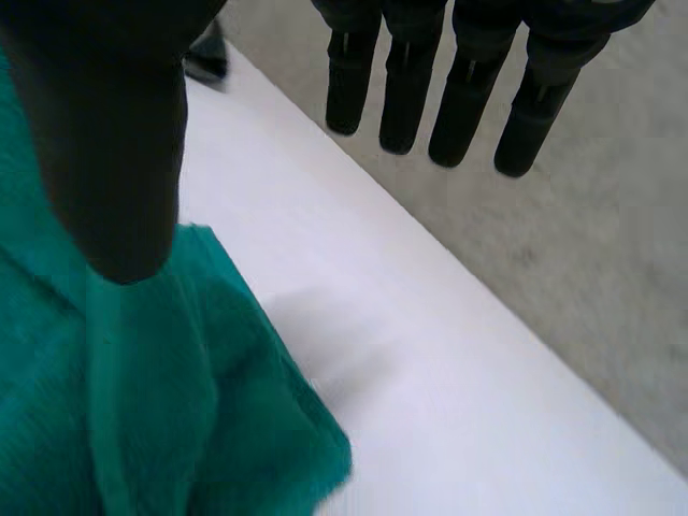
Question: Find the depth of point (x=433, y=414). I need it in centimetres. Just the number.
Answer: 31.1

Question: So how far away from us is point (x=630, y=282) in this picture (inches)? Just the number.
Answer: 20.7

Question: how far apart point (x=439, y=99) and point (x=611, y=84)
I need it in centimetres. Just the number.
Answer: 21.7

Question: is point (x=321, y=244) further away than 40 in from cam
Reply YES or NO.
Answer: NO

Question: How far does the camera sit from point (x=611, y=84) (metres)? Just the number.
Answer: 0.512

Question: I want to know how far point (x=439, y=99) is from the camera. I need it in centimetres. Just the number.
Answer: 62.3

